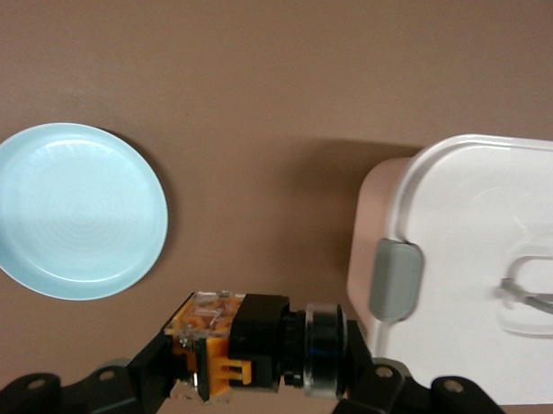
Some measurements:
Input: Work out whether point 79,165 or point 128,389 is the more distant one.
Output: point 79,165
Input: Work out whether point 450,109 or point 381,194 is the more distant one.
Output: point 450,109
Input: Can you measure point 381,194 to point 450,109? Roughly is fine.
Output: ~19 cm
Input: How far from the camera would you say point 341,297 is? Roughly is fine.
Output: ~44 cm
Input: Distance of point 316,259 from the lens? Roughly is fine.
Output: ~42 cm
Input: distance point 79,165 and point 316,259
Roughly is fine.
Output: ~28 cm
